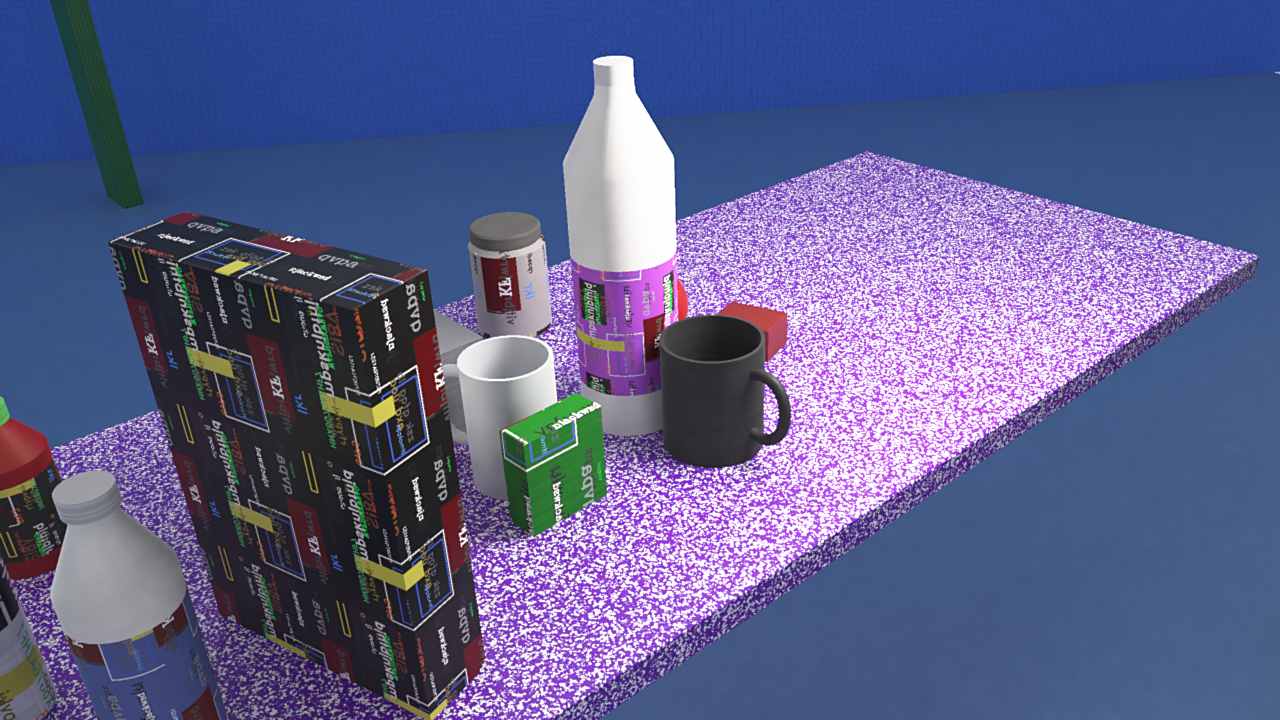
- Out of the jar at [509, 275] and the box at [554, 463], which one is the farther away? Answer in a sentence.
- It's the jar.
- Out of pixel [324, 281] and the bottle at [621, 251], which one is the farther away? Answer in a sentence.
- It's the bottle at [621, 251].
- Out of pixel [35, 388] and the mug at [718, 392], which one is the farther away? Answer in a sentence.
- It's pixel [35, 388].
- Out of pixel [433, 321] and pixel [673, 440], which one is the farther away? Answer in a sentence.
- It's pixel [673, 440].
- Out of pixel [603, 252] and pixel [193, 294], which one is the farther away? Answer in a sentence.
- It's pixel [603, 252].
- For this image, determine the depth of pixel [125, 682]. Tell me briefly.
- 58.1 centimetres from the camera.
